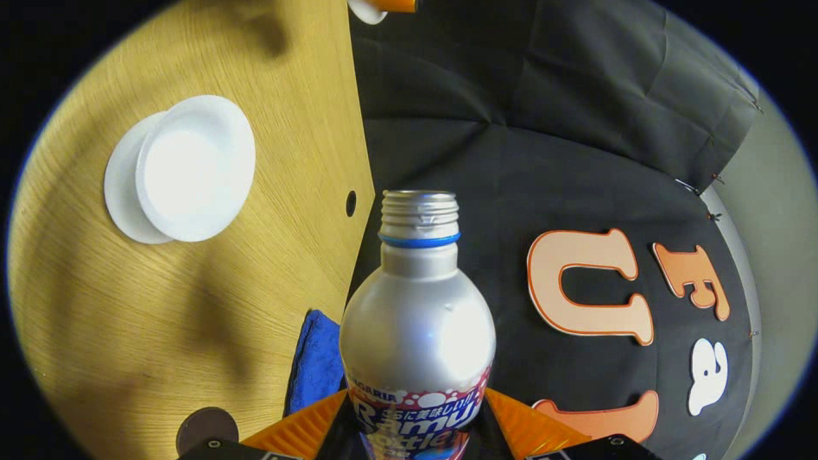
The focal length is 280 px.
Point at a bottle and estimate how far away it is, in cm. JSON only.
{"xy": [415, 321], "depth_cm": 8.4}
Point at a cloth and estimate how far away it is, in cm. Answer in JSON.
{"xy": [316, 364], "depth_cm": 40.8}
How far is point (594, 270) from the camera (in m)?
0.514
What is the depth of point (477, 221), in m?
0.590
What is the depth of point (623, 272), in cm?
50.5
